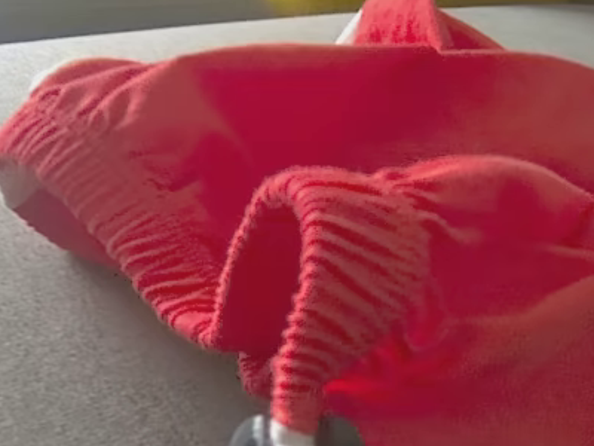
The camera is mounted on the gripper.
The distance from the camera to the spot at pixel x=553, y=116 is 23.6 cm.
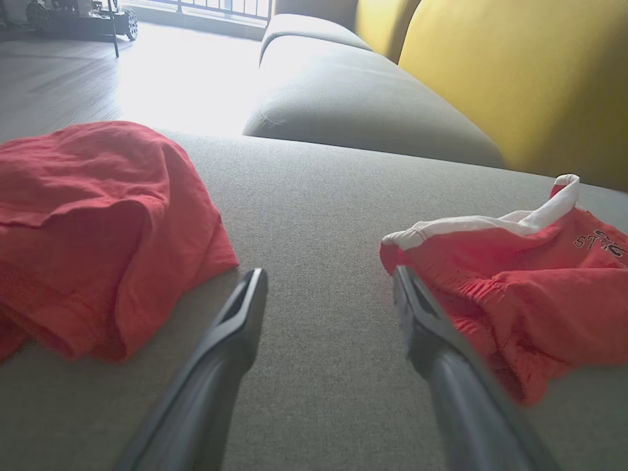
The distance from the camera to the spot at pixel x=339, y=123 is 61.7 cm.
